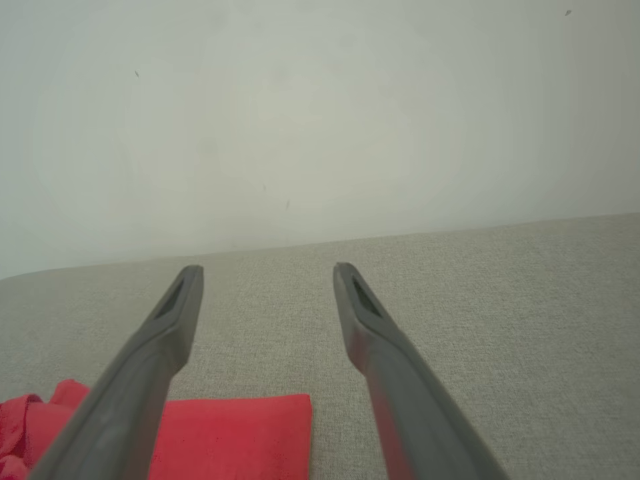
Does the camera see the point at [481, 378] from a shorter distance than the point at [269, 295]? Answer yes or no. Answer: Yes
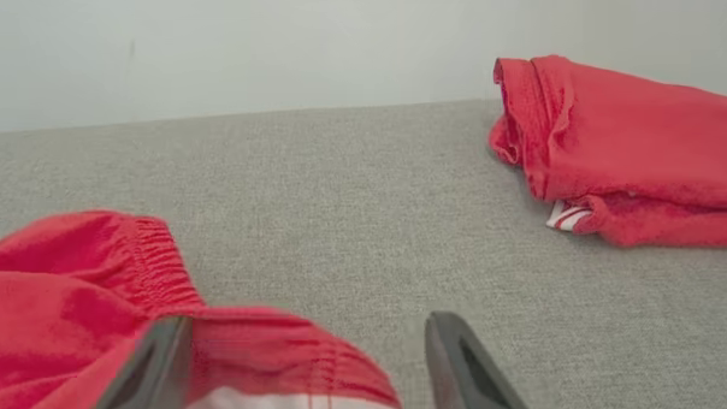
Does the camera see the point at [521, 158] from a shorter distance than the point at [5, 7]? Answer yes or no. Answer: Yes
